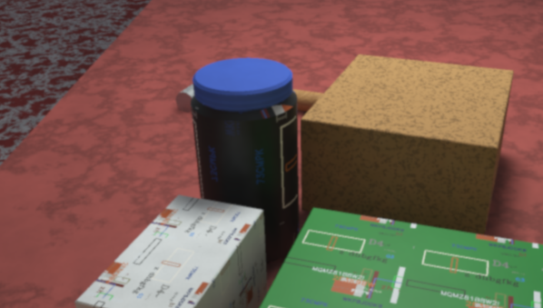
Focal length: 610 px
The camera is separated from the spot at pixel (257, 124) by 16.7 in.
Between the box at (178, 293) and the jar at (250, 143), the distance is 5.0 in.
In the depth comparison of the spot at pixel (375, 225) and the box at (178, 293), the closer one is the box at (178, 293).
The z-distance from the camera to the spot at pixel (77, 137) is 27.8 in.
